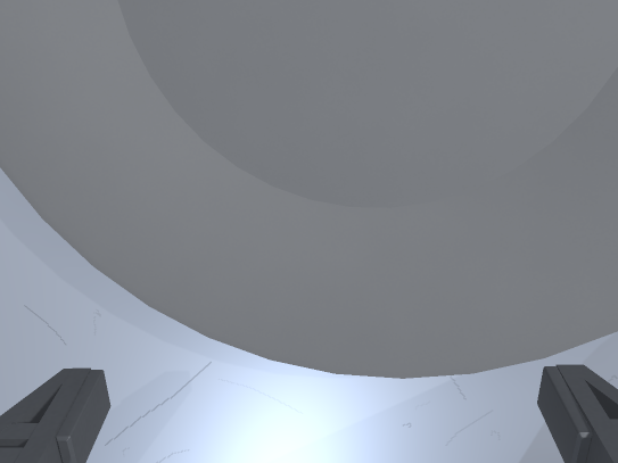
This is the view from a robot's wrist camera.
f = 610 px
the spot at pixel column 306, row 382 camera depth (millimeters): 231
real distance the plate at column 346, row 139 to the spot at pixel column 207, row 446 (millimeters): 148
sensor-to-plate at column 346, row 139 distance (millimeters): 183
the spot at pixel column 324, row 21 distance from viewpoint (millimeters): 170
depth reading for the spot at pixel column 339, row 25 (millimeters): 170
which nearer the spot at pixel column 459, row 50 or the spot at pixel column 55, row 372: spot at pixel column 459, row 50
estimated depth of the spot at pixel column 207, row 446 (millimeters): 256
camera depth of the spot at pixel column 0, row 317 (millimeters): 247
